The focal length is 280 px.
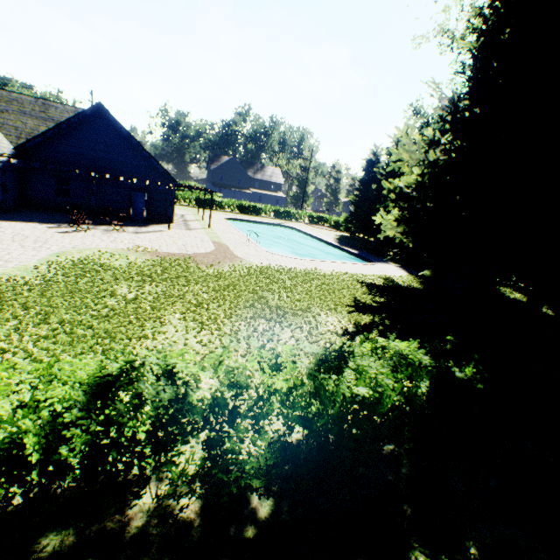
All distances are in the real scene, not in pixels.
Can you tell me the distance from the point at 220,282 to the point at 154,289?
2665 millimetres

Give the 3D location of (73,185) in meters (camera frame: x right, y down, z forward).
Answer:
(-15.17, -6.99, 20.61)

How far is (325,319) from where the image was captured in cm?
998

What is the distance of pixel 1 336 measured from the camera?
6148 mm

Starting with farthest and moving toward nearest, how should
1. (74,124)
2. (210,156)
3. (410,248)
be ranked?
(210,156), (74,124), (410,248)

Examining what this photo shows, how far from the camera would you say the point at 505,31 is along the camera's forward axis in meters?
12.1

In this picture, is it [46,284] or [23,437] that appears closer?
[23,437]

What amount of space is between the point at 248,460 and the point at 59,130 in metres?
24.7

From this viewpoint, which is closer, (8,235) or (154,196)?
(8,235)

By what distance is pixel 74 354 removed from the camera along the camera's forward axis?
19.5 ft

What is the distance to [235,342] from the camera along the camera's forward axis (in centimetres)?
758

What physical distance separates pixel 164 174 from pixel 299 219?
28884 millimetres

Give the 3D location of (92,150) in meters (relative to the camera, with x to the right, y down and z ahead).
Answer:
(-13.63, -9.37, 20.33)

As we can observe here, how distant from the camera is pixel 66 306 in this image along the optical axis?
25.5ft

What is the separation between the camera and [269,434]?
344 centimetres

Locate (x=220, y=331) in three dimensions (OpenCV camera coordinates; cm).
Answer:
(-166, 144, 788)

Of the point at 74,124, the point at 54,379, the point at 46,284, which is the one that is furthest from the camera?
the point at 74,124

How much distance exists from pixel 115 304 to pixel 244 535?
7087 millimetres

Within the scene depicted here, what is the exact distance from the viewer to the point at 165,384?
342 centimetres

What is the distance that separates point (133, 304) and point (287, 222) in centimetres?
3676

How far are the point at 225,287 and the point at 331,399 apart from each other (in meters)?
8.28

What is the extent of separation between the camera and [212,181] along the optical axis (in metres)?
75.1

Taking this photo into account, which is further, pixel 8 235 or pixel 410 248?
pixel 410 248
